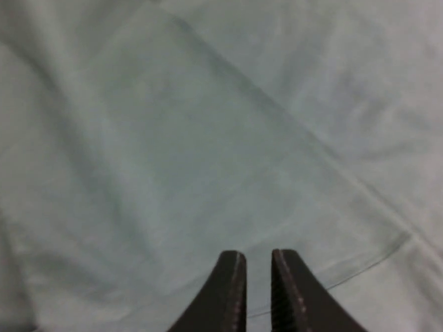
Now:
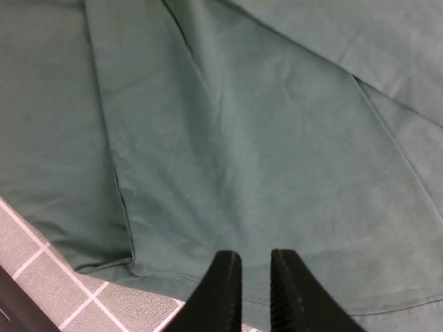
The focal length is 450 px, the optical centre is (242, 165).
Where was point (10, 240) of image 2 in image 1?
out of view
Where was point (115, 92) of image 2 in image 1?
out of view
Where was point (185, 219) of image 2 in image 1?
[94, 261]
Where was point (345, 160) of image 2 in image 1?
[239, 151]
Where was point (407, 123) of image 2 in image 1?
[294, 95]
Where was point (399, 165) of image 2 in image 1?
[295, 138]
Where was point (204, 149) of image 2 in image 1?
[94, 185]
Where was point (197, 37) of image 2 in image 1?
[58, 80]
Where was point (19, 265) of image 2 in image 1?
out of view
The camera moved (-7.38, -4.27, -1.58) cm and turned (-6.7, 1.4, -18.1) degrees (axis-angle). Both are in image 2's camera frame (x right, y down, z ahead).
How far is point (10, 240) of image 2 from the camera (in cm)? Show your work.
In image 1: out of view, so can't triangulate
Depth by eye ≈ 32.0 cm
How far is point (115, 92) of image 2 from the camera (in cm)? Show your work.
In image 1: out of view, so can't triangulate
Depth by eye ≈ 31.8 cm
